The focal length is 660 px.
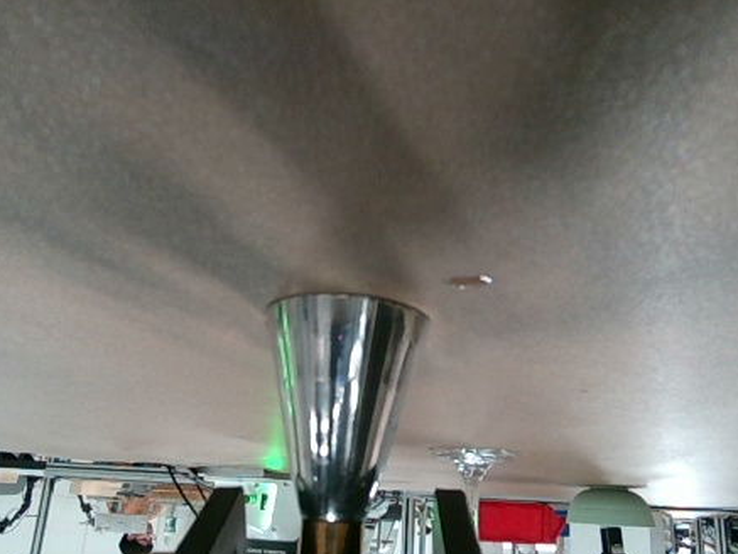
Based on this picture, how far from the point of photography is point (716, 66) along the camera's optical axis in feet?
0.222

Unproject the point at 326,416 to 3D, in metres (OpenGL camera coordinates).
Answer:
(-0.009, -0.031, -0.146)

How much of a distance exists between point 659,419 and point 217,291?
0.232m

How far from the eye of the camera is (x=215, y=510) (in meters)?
0.144

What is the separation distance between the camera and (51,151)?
3.63 inches

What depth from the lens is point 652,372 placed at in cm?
20.5

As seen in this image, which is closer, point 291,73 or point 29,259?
point 291,73

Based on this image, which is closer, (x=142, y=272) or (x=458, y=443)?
(x=142, y=272)

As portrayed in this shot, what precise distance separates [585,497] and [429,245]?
3.278 ft

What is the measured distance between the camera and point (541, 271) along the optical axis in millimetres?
126

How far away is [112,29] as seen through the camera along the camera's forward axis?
67 mm

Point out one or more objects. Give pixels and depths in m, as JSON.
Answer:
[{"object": "silver cone-shaped metal cup", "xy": [343, 380], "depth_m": 0.147}]

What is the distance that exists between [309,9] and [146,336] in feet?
0.500

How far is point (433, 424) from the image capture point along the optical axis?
0.353 m

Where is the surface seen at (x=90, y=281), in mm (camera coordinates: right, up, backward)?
(-63, -1, -147)

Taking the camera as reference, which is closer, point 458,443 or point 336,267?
point 336,267

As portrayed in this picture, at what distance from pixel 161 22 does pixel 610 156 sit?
0.185 ft

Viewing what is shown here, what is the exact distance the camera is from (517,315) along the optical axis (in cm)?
15.5
